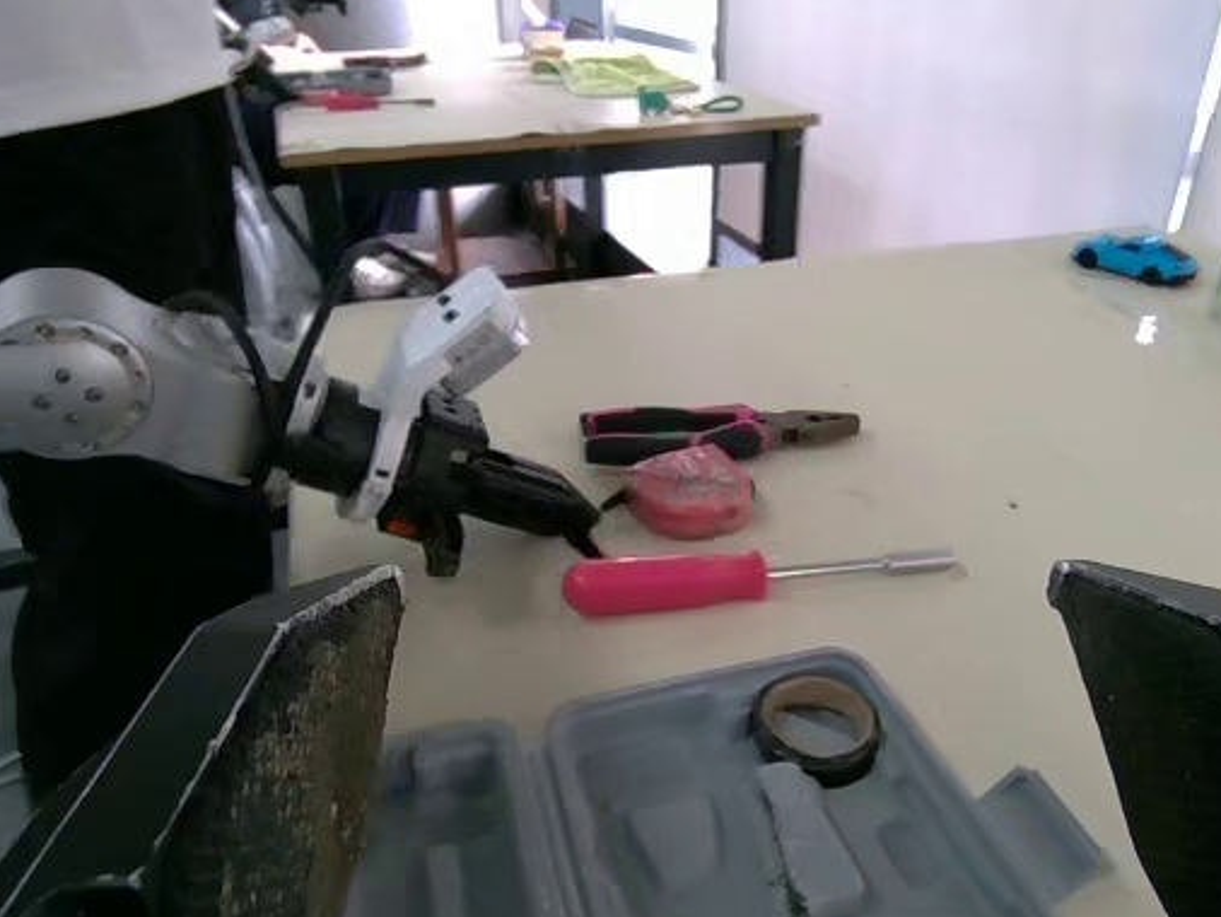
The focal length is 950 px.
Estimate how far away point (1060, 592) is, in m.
0.102
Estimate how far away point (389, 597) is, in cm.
10.0
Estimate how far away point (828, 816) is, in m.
0.290
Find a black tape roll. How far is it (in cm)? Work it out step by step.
Location: (838, 768)
Edge pixels: (759, 697), (874, 754)
Apparent size = sqrt((874 - 759)**2 + (754 - 697)**2) = 128 px
Physical size ~ 4.3 cm
Depth = focal length * physical size / apparent size = 950 * 4.3 / 128 = 31.9 cm
